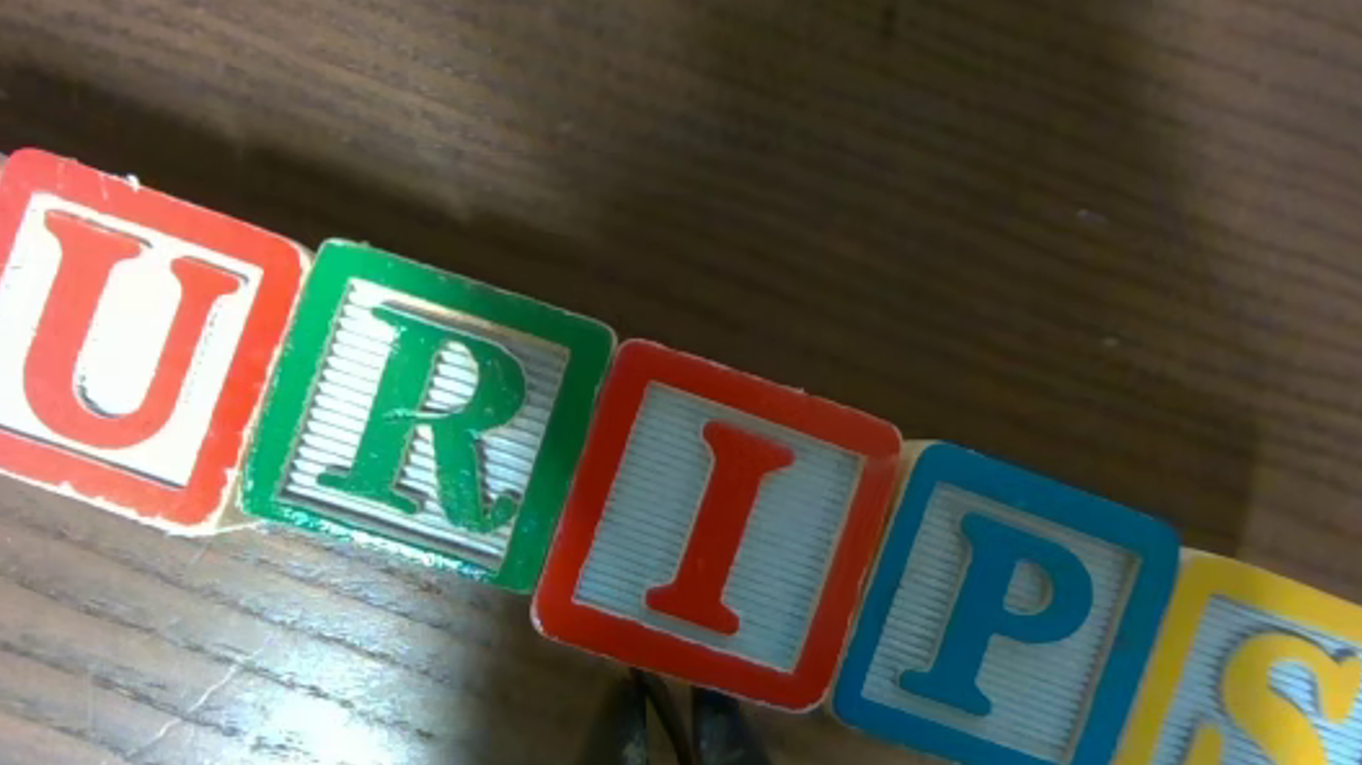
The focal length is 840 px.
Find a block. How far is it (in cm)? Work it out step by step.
Position in the image: (722, 523)
Edges: (574, 482), (864, 576)
Span in pixels = √((864 - 574)² + (576 - 482)²) = 305 px
True span ≈ 3.0 cm
Distance from the camera = focal length × true span / span in pixels = 840 × 3.0 / 305 = 8.3 cm
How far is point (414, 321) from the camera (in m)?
0.080
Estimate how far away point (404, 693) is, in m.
0.110
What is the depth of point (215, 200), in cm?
10.8
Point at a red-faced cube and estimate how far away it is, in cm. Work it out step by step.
Position in the image: (125, 303)
Edges: (60, 489), (161, 196)
Span in pixels = √((161 - 60)² + (489 - 196)²) = 310 px
True span ≈ 2.9 cm
Distance from the camera = focal length × true span / span in pixels = 840 × 2.9 / 310 = 7.9 cm
